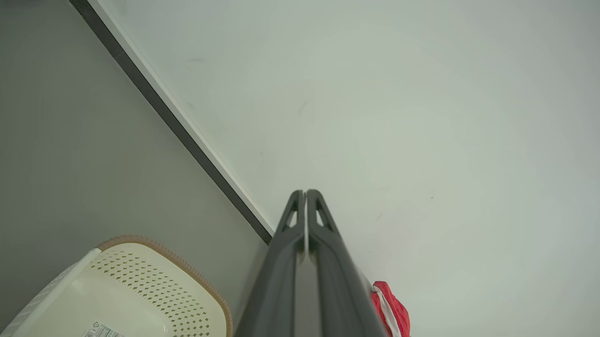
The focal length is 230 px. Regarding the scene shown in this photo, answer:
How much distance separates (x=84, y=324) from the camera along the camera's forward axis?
1.109 feet

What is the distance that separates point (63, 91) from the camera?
42.4 centimetres

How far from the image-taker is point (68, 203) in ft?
1.26

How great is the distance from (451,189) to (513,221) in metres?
0.24

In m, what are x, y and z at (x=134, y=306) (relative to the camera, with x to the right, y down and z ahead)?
(-0.310, 0.240, 0.415)

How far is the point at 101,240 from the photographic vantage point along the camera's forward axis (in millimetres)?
412

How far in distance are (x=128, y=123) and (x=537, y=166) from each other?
103.0cm

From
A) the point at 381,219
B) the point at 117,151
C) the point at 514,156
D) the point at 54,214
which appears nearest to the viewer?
the point at 54,214

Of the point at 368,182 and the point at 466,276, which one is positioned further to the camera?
the point at 466,276

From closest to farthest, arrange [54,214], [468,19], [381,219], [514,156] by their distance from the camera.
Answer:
[54,214]
[468,19]
[514,156]
[381,219]

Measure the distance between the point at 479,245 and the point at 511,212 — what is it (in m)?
0.16

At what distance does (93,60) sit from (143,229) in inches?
15.73

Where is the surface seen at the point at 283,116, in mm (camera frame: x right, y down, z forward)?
(-42, -162, 589)

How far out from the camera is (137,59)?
1.767 ft

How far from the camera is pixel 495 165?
0.59 meters

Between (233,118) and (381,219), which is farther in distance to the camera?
(381,219)

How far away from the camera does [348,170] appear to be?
657 mm

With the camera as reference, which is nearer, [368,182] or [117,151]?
[117,151]

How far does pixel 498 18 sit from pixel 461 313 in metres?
1.13

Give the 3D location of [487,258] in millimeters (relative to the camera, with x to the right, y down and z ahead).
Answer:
(658, 279, 777)

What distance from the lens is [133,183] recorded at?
1.641ft

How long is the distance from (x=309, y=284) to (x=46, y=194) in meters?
0.61

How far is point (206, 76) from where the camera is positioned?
1.818ft
